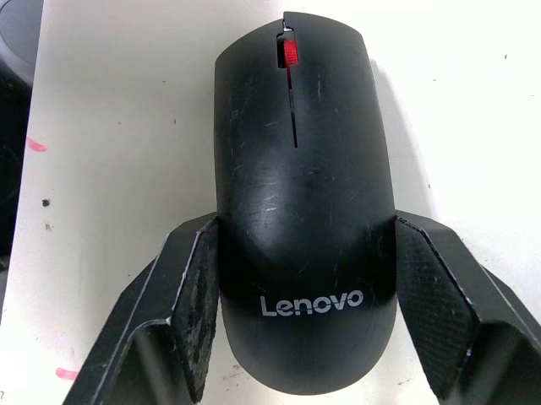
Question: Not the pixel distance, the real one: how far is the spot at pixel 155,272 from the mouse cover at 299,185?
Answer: 4.1 cm

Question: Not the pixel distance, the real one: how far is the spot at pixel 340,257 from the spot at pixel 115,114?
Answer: 10.8 cm

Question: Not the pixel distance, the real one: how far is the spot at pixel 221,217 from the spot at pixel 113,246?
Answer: 6.2 cm

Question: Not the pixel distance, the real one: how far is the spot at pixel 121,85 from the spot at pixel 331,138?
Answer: 9.5 cm

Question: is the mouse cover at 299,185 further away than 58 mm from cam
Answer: Yes

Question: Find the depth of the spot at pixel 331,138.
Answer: 9.0 cm

